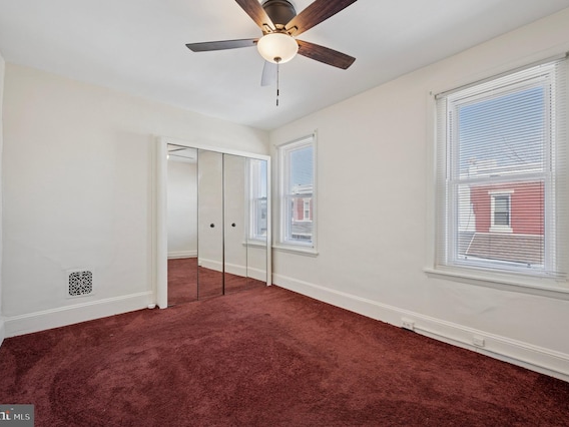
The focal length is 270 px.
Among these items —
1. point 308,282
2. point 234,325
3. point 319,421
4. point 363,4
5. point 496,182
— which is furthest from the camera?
point 308,282

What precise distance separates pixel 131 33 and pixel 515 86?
3040 millimetres

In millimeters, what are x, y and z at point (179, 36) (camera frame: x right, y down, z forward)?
(-835, -1409, 2188)

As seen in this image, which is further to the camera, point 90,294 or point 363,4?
point 90,294

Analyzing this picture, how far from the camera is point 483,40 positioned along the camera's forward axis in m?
2.22

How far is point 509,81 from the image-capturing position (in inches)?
85.2

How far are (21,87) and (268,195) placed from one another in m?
3.01

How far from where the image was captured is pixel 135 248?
3.28 meters

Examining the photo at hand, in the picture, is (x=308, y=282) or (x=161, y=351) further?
(x=308, y=282)

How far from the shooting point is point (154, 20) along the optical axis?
6.58 ft

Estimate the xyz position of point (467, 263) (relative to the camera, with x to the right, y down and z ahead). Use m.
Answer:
(1.61, 0.44, 2.40)

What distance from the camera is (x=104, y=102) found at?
309 cm

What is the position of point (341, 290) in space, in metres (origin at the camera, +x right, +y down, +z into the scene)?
(0.70, 0.95, 3.39)

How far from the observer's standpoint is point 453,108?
249 centimetres

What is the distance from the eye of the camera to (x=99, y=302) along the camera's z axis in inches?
119

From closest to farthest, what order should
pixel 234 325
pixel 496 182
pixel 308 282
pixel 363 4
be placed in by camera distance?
pixel 363 4 < pixel 496 182 < pixel 234 325 < pixel 308 282

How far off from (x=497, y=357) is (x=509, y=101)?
203 cm

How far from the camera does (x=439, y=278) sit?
2.50m

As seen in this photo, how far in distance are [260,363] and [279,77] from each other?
2.66 meters

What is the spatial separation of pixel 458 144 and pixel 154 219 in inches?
133

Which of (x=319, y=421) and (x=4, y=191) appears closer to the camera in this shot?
(x=319, y=421)

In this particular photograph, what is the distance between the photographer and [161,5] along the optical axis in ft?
6.10

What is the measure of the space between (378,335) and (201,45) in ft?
9.23
